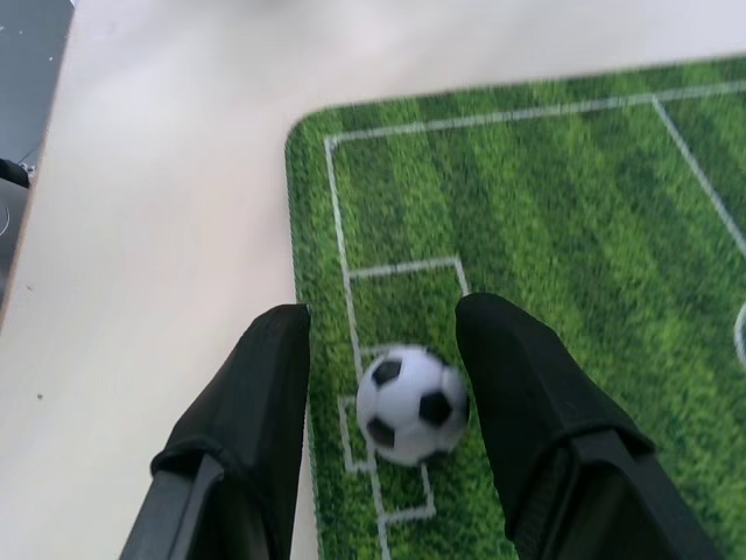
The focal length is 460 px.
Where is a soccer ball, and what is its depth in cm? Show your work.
Pixel: (410, 403)
Edge pixels: (362, 374), (459, 440)
Span in the image = √((459 - 362)² + (440 - 374)²) = 117 px
Real span ≈ 2.4 cm
Distance from the camera = focal length × real span / span in the image = 460 × 2.4 / 117 = 9.4 cm
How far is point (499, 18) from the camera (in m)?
0.17
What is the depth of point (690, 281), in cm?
11.7
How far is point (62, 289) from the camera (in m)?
0.13
